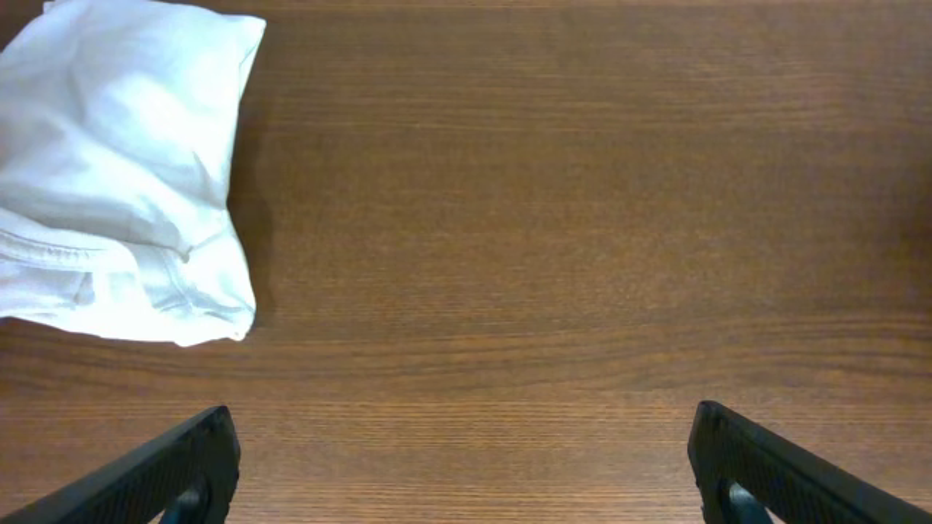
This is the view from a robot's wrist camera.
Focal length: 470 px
Operator: If I wanted my jaws lined up with the white garment at [125, 173], how far would I slide sideways?
Robot: Relative to the jaws, the side-to-side position of the white garment at [125, 173] is 0.20 m to the left.
Operator: What forward advance puts the fingertips level with the white garment at [125, 173]?
Robot: Along the tool axis, the white garment at [125, 173] sits beyond the tool tip by 0.20 m.
